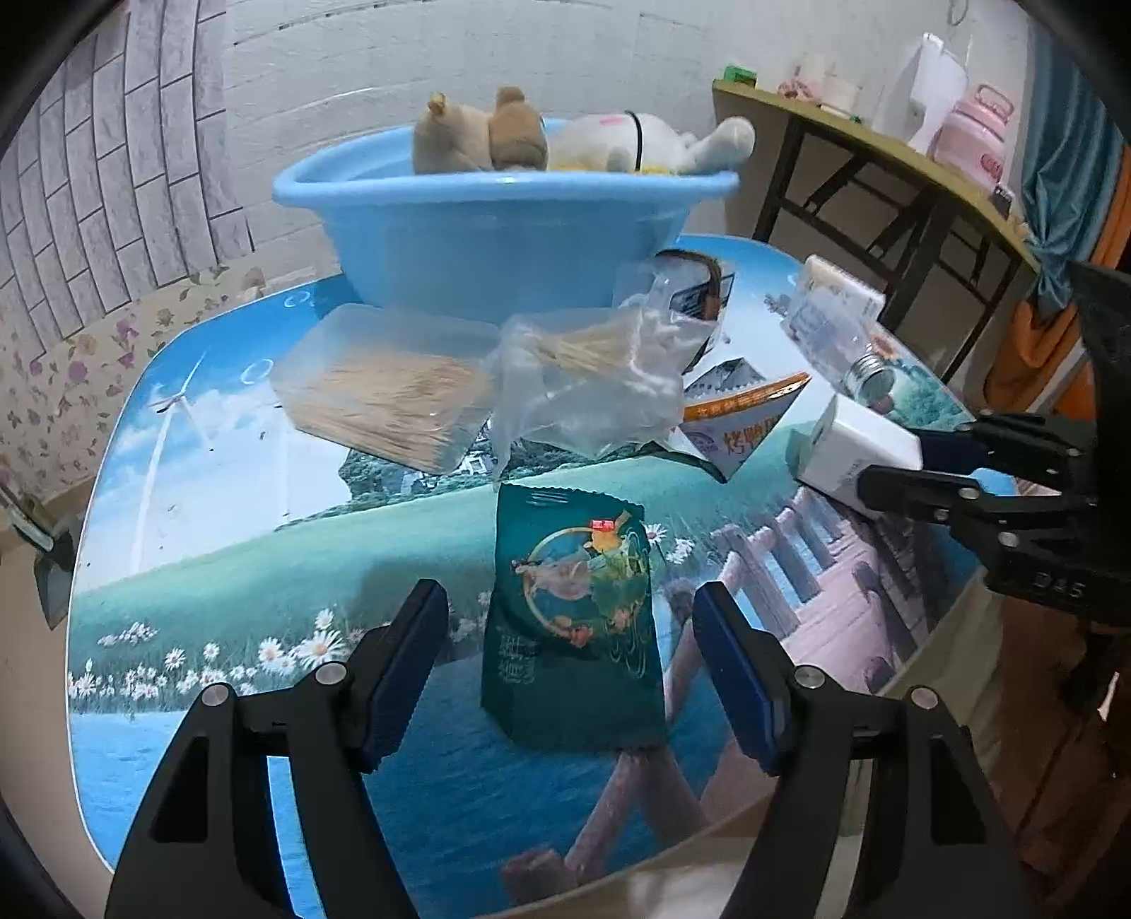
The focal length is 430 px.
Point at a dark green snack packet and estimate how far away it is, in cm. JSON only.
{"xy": [576, 621], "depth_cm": 11.9}
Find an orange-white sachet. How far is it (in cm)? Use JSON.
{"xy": [742, 417], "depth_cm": 14.9}
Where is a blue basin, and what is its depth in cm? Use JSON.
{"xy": [496, 232], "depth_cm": 13.8}
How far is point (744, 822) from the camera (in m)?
0.09
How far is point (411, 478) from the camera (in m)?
0.16
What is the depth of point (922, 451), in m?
0.14
